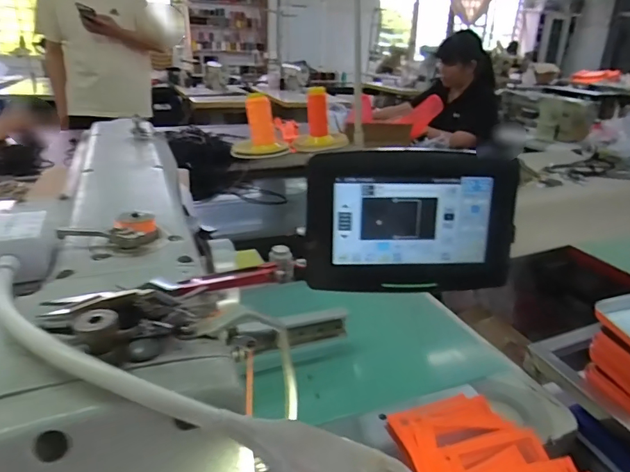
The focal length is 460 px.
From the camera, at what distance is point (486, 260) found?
459mm

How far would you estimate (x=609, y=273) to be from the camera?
109.5 cm

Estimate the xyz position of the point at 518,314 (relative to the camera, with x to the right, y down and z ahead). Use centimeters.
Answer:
(57.3, 22.0, 128.2)

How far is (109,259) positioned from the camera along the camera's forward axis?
29.7 cm

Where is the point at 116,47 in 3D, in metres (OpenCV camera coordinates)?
(-0.866, -0.825, 2.043)

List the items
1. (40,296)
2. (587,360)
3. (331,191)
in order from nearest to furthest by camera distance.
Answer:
(40,296) → (331,191) → (587,360)

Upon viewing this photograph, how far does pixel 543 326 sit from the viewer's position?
123.8 centimetres

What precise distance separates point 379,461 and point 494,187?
30.4 centimetres

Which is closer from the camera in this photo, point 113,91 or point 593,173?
point 593,173

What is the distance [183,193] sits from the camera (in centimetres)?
113.1

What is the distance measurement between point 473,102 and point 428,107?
20.85 inches

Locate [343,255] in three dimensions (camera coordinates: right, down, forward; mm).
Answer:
(28, 19, 447)

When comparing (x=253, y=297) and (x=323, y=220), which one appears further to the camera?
(x=253, y=297)

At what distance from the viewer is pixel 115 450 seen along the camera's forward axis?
0.182 m

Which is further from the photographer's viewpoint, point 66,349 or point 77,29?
point 77,29

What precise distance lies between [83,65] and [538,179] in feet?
6.371

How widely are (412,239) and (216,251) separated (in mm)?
186

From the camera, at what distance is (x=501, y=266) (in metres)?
0.461

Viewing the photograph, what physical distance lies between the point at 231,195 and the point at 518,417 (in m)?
1.027

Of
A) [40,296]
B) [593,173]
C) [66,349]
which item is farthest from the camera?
[593,173]

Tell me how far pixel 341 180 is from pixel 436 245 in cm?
11.5

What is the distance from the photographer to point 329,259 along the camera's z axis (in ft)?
1.460

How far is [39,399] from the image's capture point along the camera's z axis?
184 millimetres
